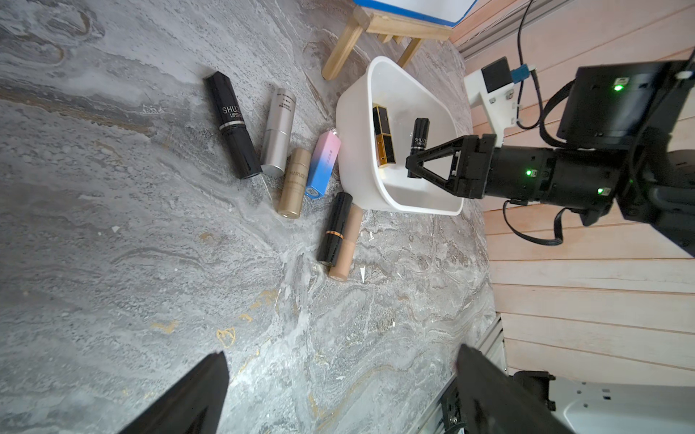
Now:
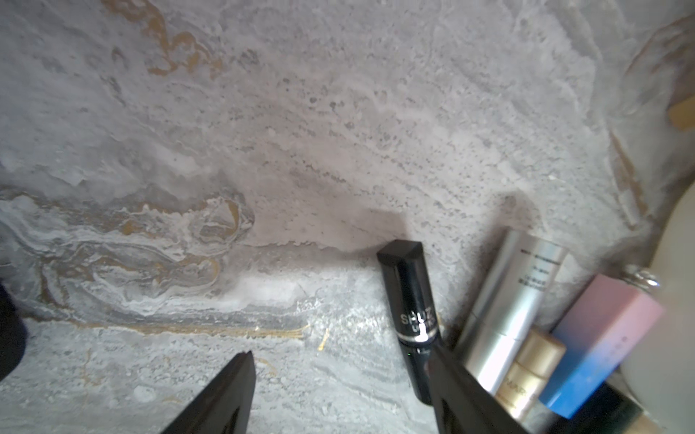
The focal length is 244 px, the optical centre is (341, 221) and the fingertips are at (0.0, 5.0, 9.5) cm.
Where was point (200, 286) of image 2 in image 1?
[41, 64]
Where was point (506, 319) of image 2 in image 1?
[279, 124]
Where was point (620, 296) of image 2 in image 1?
[325, 135]
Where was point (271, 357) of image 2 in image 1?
[117, 146]
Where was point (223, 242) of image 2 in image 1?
[71, 38]
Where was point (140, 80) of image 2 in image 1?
out of view
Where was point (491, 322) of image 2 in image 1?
[274, 127]
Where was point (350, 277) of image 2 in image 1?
[185, 99]
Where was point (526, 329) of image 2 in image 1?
[289, 131]
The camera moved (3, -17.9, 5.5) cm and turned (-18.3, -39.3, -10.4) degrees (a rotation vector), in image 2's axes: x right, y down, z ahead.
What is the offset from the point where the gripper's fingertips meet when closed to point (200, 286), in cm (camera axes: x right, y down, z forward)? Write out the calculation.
Same point in image 1: (41, 64)
Lens distortion: small
With the camera's turn undone = (41, 64) rotated by (18.3, 39.3, 10.4) degrees = (291, -9)
Shift in y = -9 - 286 = -295 px
Pixels from centre = -9 - 221 = -230 px
Depth = (focal length * move down - pixels from centre * move ahead) / shift = (244 * (-17.9) - (-230) * 5.5) / (-295) = (-4367.6 - (-1265)) / (-295) = -3102.6 / (-295) = 10.5 cm
Right of the camera ≈ -6.1 cm
Down from the camera ≈ 2.6 cm
From the fingertips = (right, down, depth) - fingertips = (-6.1, 2.6, 10.5) - (0.0, 5.0, 9.5) = (-6.1, -2.4, 1.0) cm
Between the fingers? no
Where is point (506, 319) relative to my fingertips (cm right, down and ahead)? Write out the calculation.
Same point in image 1: (279, 124)
Lens distortion: small
With the camera's turn undone = (279, 124) rotated by (18.3, 39.3, 10.4) degrees = (498, 0)
Shift in y = 0 - 319 = -319 px
Pixels from centre = 0 - 221 = -221 px
Depth = (focal length * move down - pixels from centre * move ahead) / shift = (244 * (-17.9) - (-221) * 5.5) / (-319) = (-4367.6 - (-1215.5)) / (-319) = -3152.1 / (-319) = 9.9 cm
Right of the camera ≈ 6.7 cm
Down from the camera ≈ 3.7 cm
From the fingertips = (right, down, depth) - fingertips = (6.7, 3.7, 9.9) - (0.0, 5.0, 9.5) = (6.7, -1.3, 0.4) cm
Between the fingers? no
